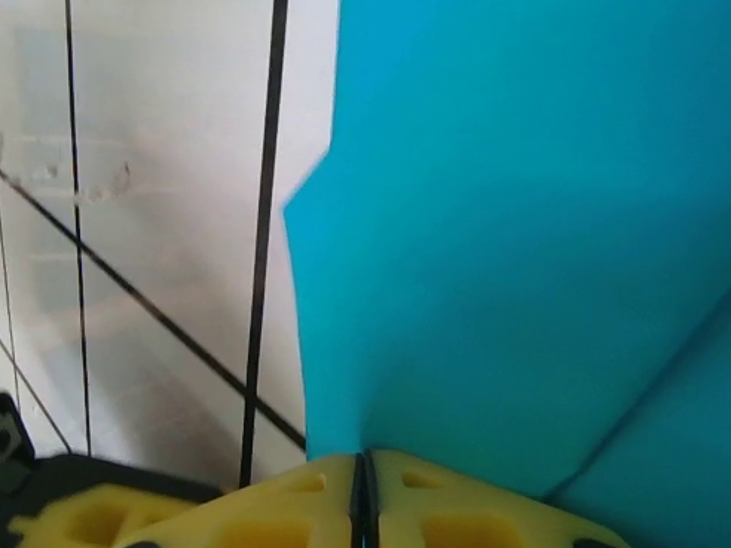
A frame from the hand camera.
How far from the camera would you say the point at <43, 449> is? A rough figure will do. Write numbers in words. twenty-eight centimetres
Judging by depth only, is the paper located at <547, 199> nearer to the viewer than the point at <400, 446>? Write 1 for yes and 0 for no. 1
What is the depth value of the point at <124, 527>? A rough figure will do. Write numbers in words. twelve centimetres
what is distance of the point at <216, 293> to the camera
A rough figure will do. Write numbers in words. thirteen centimetres
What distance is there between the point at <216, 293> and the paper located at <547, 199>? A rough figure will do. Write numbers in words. eight centimetres
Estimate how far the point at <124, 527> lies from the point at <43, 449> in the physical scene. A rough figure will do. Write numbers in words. twenty centimetres
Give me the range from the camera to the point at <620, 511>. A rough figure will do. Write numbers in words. seven centimetres
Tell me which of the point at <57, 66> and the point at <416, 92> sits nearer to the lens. the point at <416, 92>
